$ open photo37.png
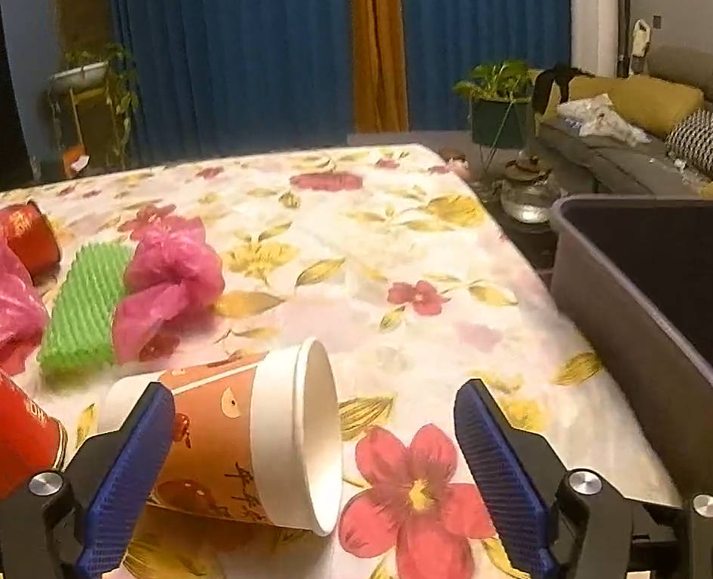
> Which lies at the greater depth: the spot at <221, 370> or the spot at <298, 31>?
The spot at <298, 31>
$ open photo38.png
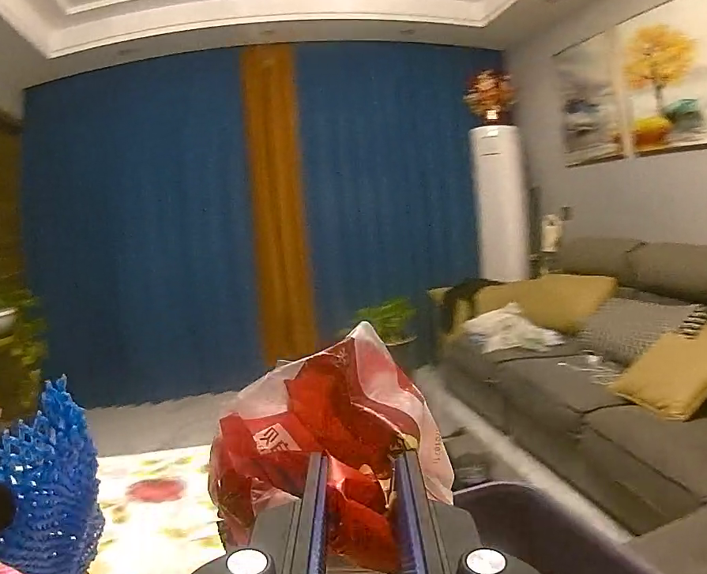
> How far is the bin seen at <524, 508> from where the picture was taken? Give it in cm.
36.2 cm
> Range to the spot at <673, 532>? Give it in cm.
72.6 cm
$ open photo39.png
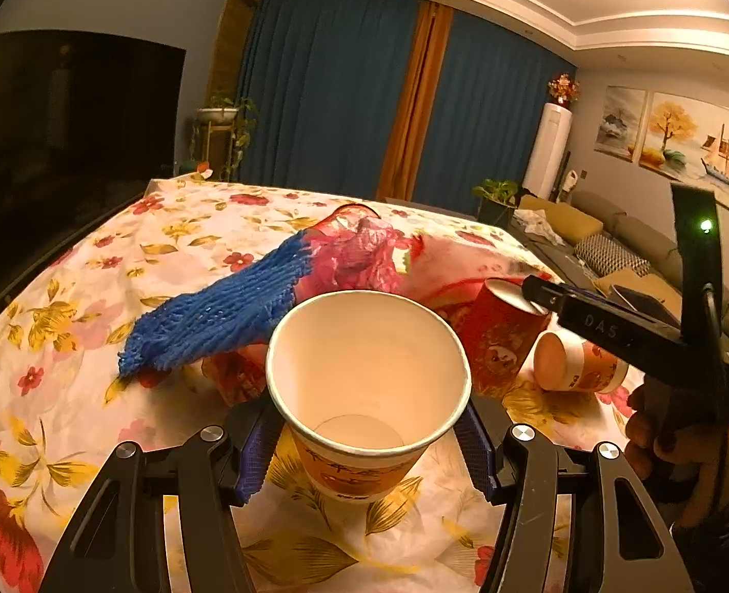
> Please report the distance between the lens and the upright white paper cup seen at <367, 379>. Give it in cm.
13.3 cm
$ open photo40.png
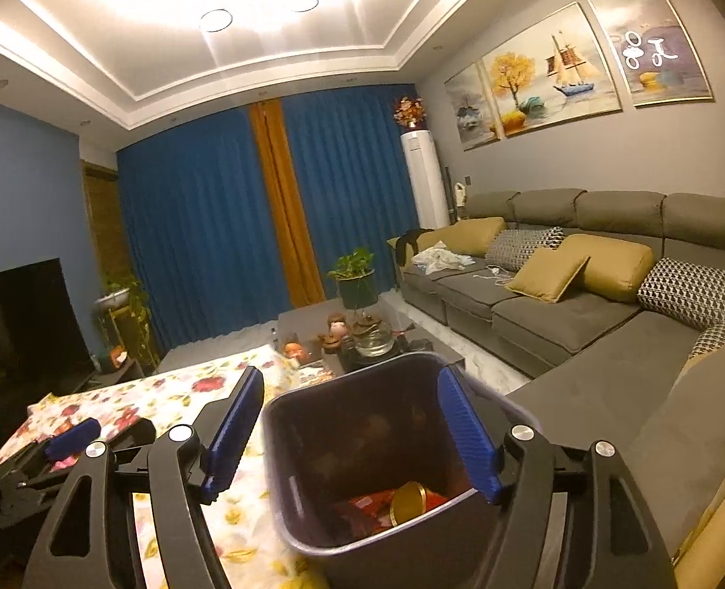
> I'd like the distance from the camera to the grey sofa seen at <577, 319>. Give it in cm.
110.2 cm
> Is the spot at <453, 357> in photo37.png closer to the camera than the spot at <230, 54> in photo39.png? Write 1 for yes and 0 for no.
1
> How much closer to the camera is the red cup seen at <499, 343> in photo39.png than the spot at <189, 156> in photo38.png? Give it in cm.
290.9 cm
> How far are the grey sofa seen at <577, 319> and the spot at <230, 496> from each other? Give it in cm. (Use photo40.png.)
136.4 cm
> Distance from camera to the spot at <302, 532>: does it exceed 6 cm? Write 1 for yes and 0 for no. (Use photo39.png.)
1
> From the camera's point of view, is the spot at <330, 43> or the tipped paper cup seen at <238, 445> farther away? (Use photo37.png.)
The spot at <330, 43>
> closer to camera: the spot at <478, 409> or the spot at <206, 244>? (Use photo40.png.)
The spot at <478, 409>
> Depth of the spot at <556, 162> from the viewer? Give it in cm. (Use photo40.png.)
177.1 cm
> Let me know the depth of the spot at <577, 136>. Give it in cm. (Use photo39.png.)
253.3 cm
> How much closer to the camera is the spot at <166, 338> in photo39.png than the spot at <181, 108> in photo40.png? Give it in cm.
205.5 cm
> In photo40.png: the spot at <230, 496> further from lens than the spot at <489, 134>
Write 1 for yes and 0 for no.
0
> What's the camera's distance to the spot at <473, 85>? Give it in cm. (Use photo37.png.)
129.1 cm
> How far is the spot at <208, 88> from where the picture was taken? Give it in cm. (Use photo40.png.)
224.6 cm
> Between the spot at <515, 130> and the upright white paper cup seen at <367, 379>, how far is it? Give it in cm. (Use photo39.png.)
363.1 cm
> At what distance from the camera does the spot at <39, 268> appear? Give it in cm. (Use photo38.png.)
288.2 cm
